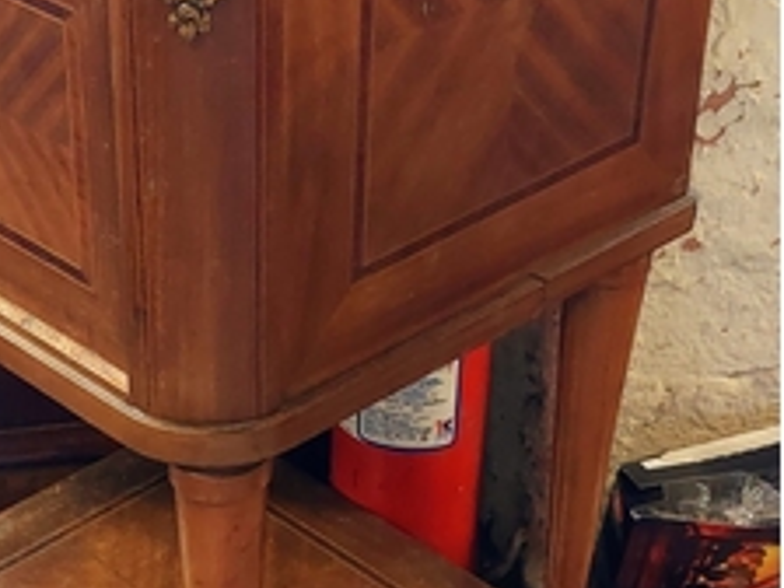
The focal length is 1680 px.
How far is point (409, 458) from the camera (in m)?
1.495
